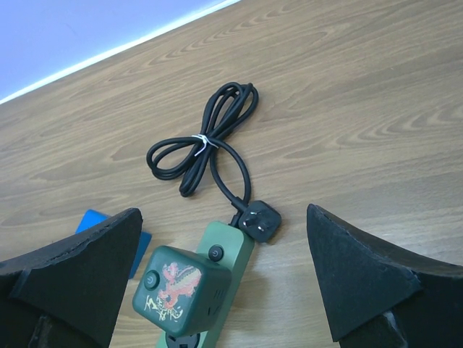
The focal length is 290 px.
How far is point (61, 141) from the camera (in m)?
0.514
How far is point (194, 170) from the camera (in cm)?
34.1
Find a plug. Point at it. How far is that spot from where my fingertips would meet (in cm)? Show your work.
Where the fingertips would meet: at (222, 213), depth ≈ 14.9 cm
Plug: at (259, 221), depth ≈ 28.0 cm
Ahead = object depth − fingertip depth = 28.0 − 14.9 = 13.1 cm
Right of the fingertips ≈ 3.1 cm
Down from the fingertips ≈ 2.5 cm
Total distance = √(ahead² + right² + down²) = √(13.1² + 3.1² + 2.5²) = 13.7 cm
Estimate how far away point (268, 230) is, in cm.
27.8
